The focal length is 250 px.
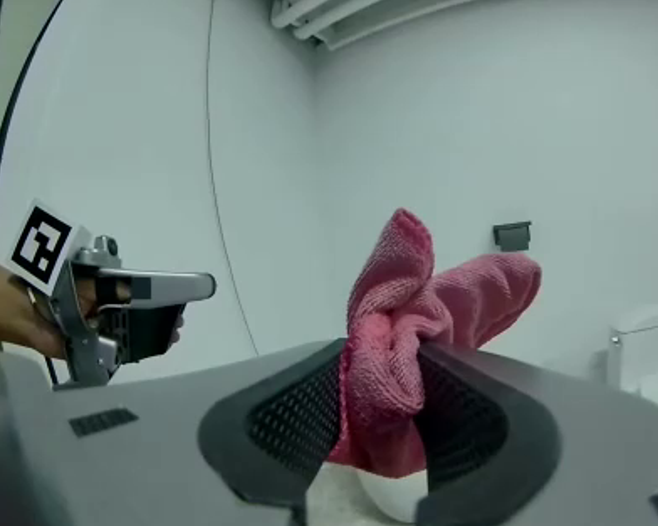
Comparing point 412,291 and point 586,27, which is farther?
point 586,27

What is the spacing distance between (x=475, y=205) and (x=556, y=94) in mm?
727

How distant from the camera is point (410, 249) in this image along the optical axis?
9.7cm

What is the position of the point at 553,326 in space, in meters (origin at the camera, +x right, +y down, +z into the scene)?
(1.040, 0.355, 0.920)

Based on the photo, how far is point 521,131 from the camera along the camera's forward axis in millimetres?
889

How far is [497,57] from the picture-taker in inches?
34.32

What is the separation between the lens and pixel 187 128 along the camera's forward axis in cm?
92.1

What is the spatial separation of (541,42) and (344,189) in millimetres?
1442

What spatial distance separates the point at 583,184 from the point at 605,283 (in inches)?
19.17

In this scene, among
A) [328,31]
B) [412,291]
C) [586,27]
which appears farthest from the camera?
[328,31]

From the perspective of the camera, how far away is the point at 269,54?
1228 mm

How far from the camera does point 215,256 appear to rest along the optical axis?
1054mm

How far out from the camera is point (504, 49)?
83.8 centimetres

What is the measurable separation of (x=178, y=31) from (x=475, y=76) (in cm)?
149.4

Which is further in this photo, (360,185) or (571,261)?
(360,185)

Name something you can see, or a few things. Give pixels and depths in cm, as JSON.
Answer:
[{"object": "cloth", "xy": [407, 318], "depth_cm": 9.7}]

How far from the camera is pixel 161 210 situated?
2.866 feet

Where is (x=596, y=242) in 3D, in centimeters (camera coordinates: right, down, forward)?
(119.5, -4.1, 75.5)
